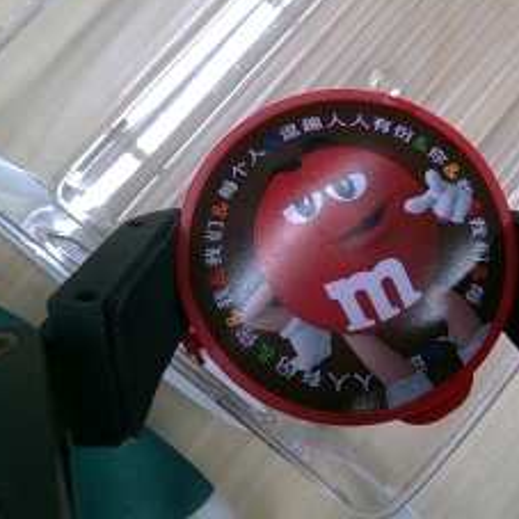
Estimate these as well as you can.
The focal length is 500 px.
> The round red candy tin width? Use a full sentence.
The round red candy tin is roughly 6.3 cm across.
